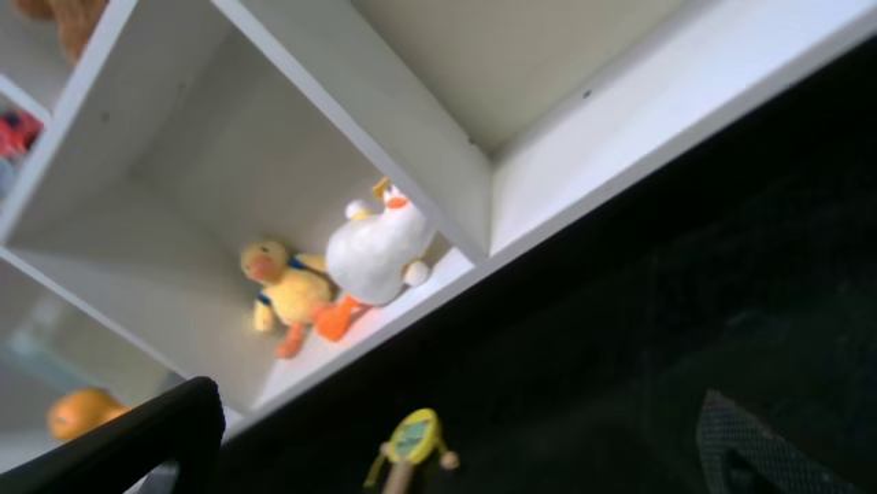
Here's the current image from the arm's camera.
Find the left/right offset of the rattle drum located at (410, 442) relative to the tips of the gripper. 1.0 inches left
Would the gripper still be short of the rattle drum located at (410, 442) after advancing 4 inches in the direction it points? Yes
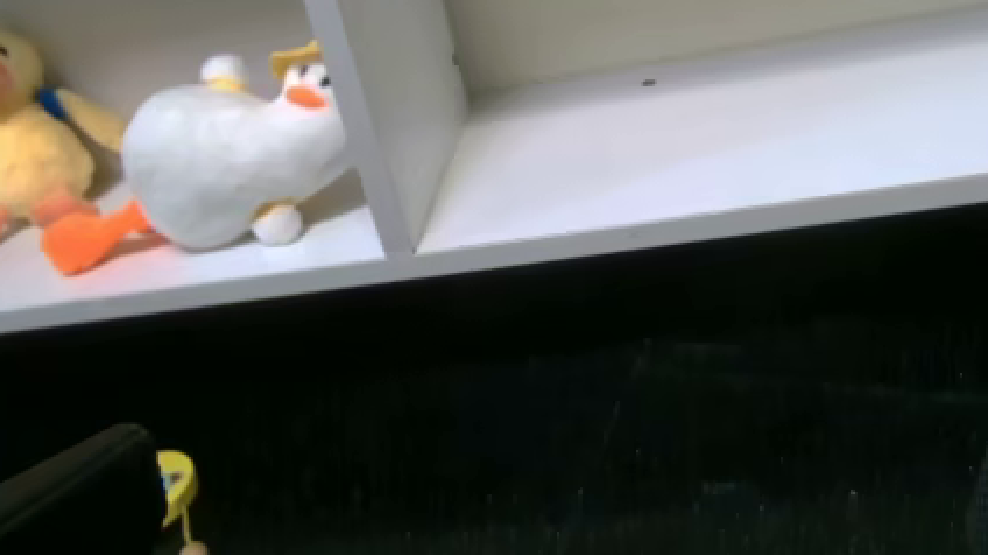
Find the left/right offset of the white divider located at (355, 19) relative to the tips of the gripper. 2.8 inches left
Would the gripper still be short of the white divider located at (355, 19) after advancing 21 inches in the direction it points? No
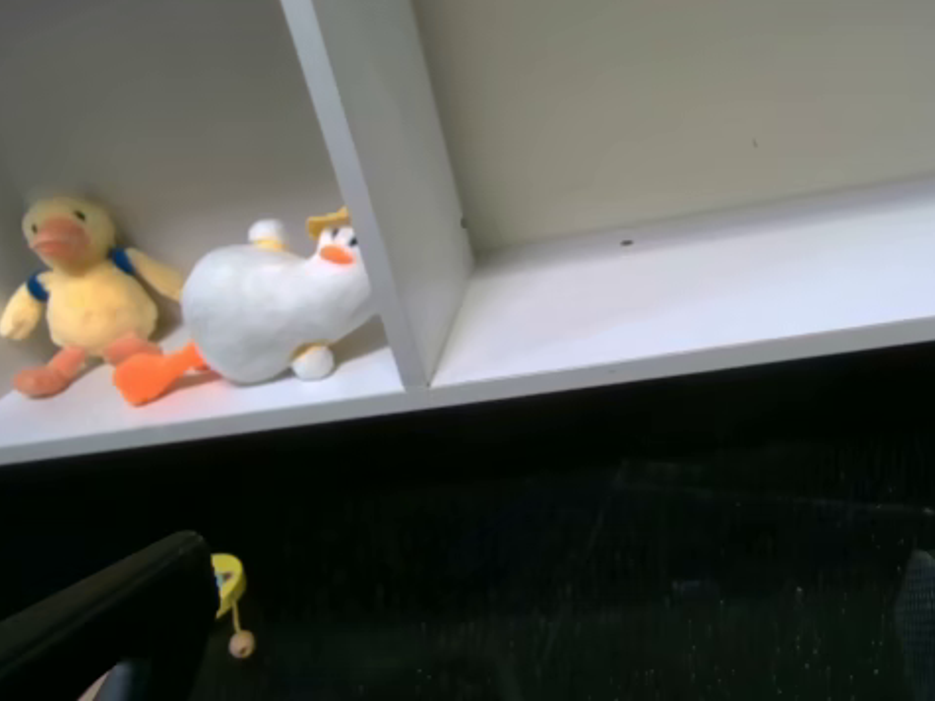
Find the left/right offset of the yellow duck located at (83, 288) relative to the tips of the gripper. 11.8 inches left
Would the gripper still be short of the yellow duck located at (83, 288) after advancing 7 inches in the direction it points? Yes
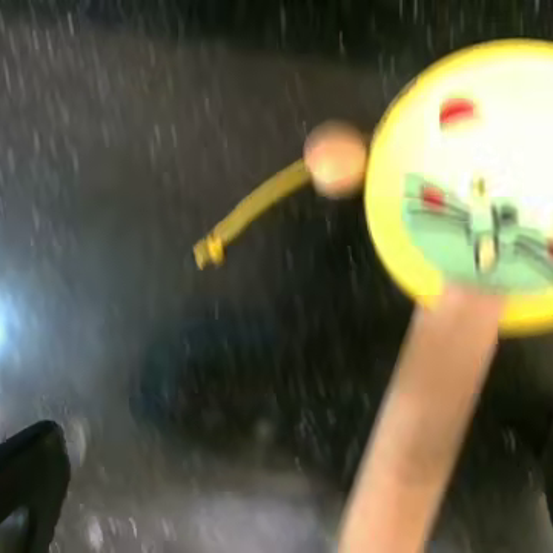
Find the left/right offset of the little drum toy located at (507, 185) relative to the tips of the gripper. 1.5 inches right
